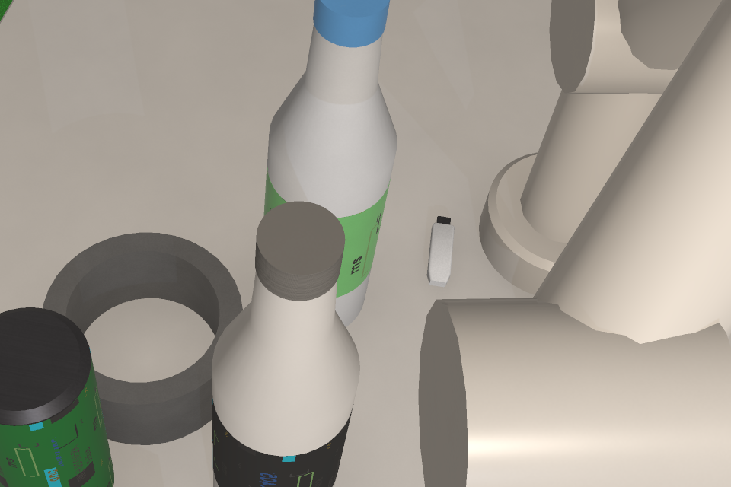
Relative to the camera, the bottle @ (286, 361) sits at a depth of 41.9 centimeters.
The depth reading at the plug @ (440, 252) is 65.5 centimeters.
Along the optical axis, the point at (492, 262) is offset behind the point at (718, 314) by 35.8 centimeters.
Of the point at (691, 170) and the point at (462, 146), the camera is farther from the point at (462, 146).
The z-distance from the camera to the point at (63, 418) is 45.0 centimeters.
